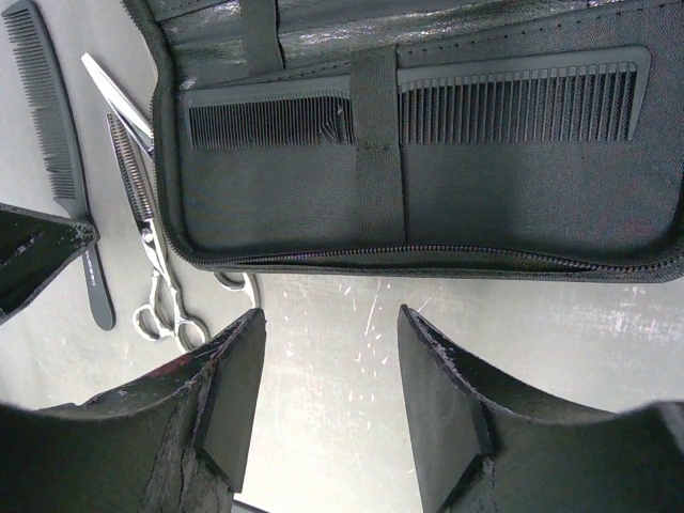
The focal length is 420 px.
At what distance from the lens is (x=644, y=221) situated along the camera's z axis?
13.9 cm

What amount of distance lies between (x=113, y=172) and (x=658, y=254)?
27.1 cm

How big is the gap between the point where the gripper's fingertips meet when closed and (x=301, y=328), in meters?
0.083

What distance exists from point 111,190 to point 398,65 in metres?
0.191

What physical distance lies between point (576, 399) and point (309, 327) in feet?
0.428

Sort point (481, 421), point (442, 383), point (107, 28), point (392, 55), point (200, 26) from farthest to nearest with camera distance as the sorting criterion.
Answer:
point (107, 28), point (200, 26), point (392, 55), point (442, 383), point (481, 421)

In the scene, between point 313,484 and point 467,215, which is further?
point 313,484

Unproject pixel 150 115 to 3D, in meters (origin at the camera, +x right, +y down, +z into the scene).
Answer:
(-0.103, -0.078, 0.224)

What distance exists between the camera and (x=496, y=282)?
7.06 inches

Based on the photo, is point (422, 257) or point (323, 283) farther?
point (323, 283)

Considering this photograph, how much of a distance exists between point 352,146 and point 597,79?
0.089m

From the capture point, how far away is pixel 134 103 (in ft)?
0.740

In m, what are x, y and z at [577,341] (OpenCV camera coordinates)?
(0.098, 0.034, 0.173)

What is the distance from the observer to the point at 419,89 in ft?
0.515

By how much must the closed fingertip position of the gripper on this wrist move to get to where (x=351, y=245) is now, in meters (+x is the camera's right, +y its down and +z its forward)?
(0.008, -0.027, 0.032)

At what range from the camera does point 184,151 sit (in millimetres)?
206

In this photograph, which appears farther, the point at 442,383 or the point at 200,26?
the point at 200,26

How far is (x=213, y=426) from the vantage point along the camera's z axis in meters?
0.085

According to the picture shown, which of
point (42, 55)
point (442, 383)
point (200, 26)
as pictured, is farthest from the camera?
point (42, 55)

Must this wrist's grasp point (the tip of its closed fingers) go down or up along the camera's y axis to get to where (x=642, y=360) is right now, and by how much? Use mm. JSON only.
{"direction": "down", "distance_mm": 20}

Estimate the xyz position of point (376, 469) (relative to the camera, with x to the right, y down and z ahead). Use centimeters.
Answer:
(2.0, 12.0, 23.8)

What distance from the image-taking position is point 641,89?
5.14 inches

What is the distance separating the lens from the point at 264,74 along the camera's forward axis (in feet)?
0.597

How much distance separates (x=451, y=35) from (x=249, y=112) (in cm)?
9.0

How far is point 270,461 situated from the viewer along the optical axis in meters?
0.272

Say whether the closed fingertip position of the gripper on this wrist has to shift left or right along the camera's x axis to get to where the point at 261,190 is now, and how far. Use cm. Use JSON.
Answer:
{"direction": "left", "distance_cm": 3.4}

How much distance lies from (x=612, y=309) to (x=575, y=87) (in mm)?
87
